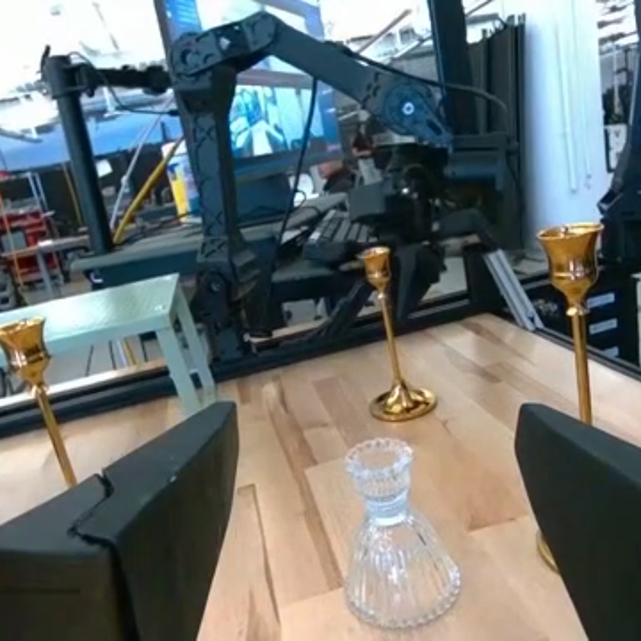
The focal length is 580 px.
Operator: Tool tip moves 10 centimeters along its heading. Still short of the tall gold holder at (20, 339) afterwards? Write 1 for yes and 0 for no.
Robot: 1
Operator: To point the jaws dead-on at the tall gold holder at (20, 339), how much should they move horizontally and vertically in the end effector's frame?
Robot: Left: 18.8 centimeters / down: 6.6 centimeters.
